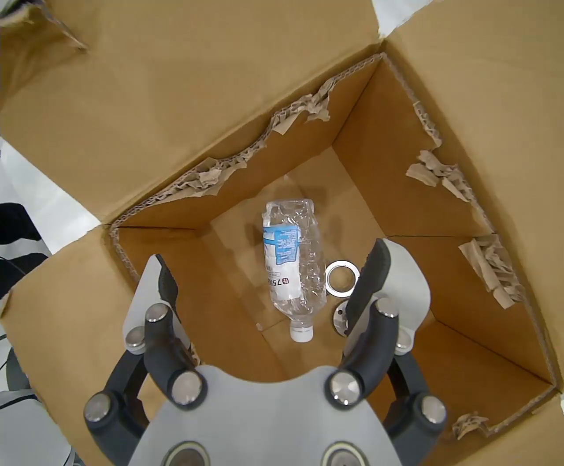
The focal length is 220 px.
- How long is the bottle at (291, 272), as best you can tell, in millimeters? Format: JSON
- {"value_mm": 176}
- Looking at this photo, what's the depth of the open box at (220, 109), in millimeters? Format: JSON
- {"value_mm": 131}
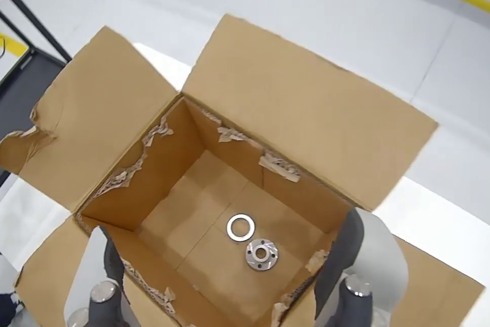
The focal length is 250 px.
- Looking at this photo, what's the depth of the thicker round flange at (260, 254), in millimeters? Format: JSON
- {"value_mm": 426}
